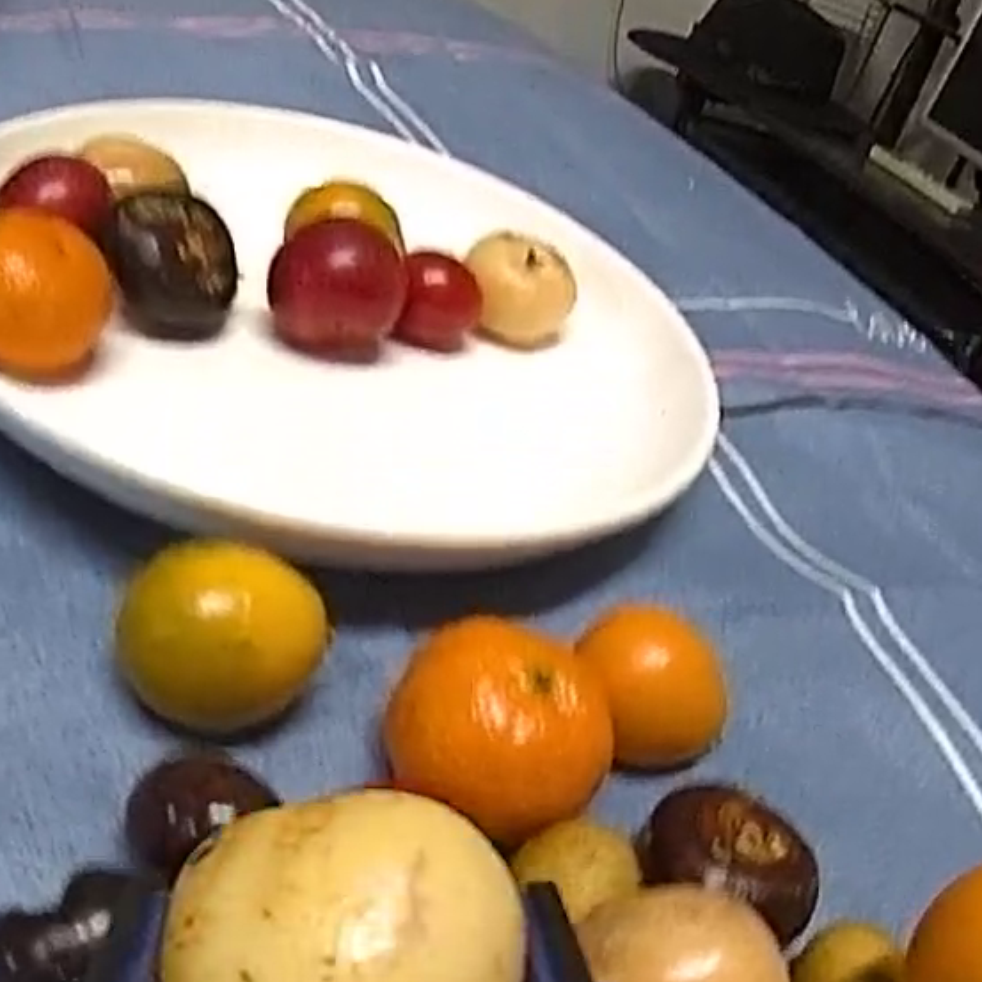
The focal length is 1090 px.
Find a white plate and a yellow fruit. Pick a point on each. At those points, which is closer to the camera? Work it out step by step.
White plate: pixel (400, 460), depth ≈ 30.1 cm
Yellow fruit: pixel (222, 629), depth ≈ 20.7 cm
Compare the depths: 20.7 < 30.1
Closer: yellow fruit
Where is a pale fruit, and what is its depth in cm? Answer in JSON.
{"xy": [340, 965], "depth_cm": 9.7}
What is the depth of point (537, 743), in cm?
20.2
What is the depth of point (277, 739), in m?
0.227
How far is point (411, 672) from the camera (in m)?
0.213
